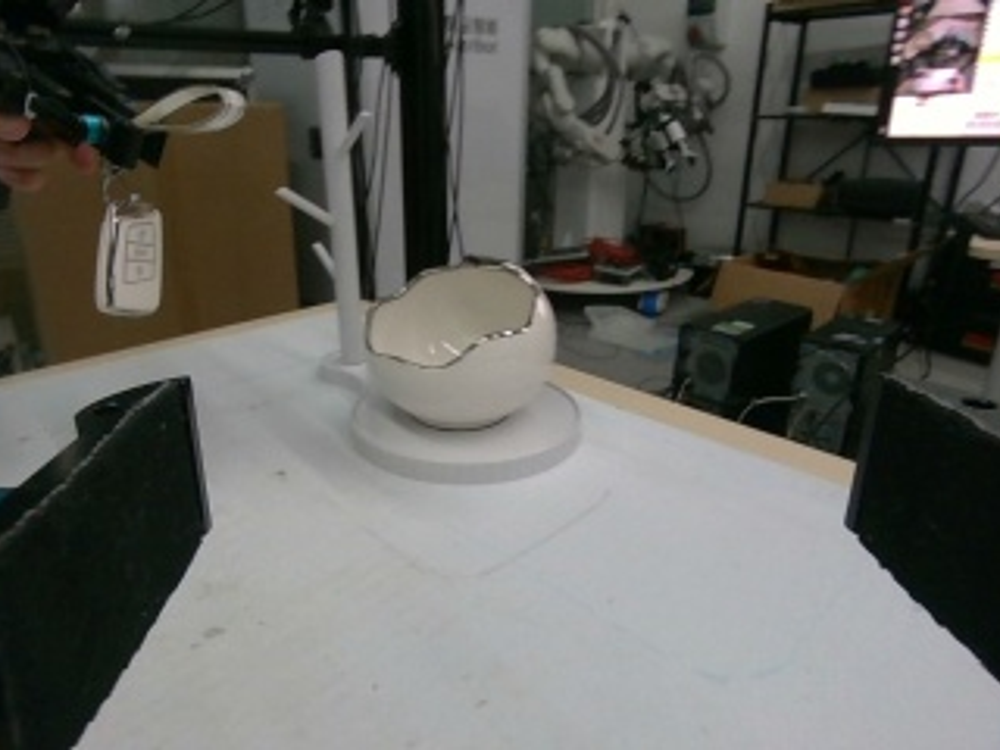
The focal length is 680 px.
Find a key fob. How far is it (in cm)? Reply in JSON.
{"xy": [129, 273], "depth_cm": 38.0}
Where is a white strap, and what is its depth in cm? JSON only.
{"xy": [151, 117], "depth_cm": 37.6}
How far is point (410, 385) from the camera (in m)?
0.438
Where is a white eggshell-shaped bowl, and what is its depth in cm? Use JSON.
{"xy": [454, 379], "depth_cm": 42.5}
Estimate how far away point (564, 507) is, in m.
0.399
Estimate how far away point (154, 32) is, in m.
1.179
